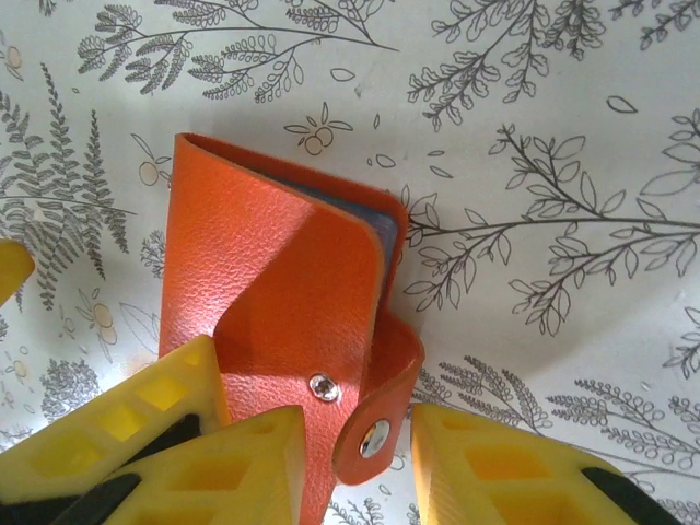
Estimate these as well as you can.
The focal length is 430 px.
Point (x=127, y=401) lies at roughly 9.7 centimetres from the camera.
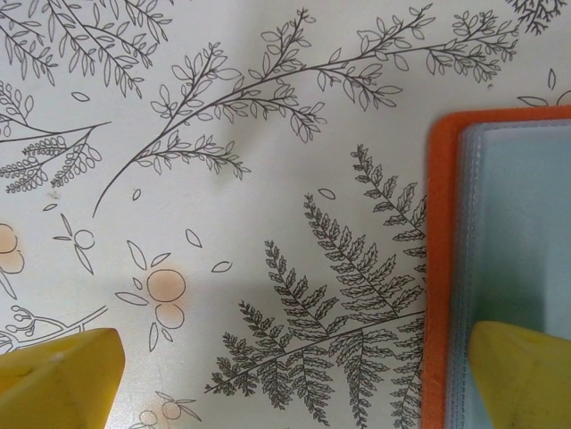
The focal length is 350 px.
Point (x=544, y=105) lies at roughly 9.1 centimetres from the camera.
